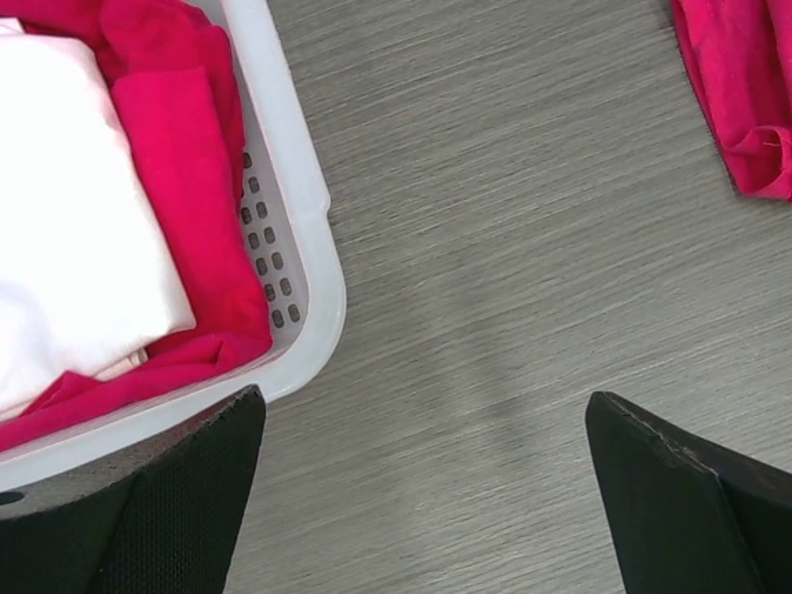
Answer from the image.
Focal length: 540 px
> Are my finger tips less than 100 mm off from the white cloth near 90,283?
no
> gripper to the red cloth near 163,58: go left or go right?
Left, no doubt.
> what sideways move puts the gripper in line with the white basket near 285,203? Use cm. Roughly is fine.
Should be 5 cm left.
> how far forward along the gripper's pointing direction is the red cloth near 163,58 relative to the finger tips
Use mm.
199 mm ahead.
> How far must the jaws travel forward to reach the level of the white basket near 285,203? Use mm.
Close to 86 mm.
